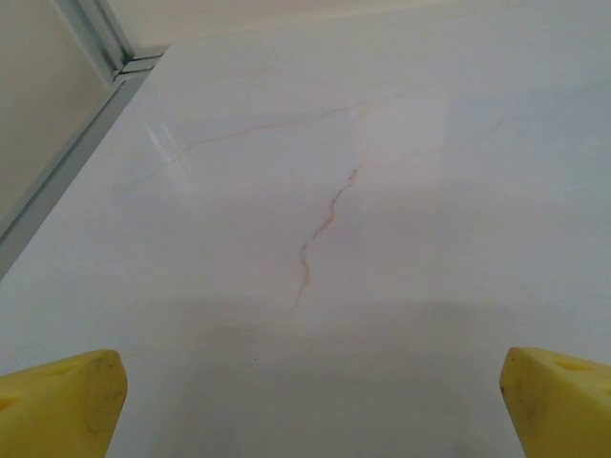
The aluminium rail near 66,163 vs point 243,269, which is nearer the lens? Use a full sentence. Between the aluminium rail near 66,163 and point 243,269, the one more in the foreground is point 243,269.
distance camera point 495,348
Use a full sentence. As far as I can tell, point 495,348 is 14.5 centimetres from the camera.
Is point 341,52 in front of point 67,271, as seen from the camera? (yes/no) no
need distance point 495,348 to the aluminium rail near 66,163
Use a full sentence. Taking depth into account, point 495,348 and the aluminium rail near 66,163 are 35.5 centimetres apart.
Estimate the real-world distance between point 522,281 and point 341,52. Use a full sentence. The actual distance between point 522,281 and point 341,52 is close to 24.7 centimetres.
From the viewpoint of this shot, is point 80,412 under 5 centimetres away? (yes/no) no
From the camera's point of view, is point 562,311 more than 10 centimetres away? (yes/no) yes
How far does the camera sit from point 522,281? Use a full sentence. The camera is separated from point 522,281 by 16.1 centimetres.
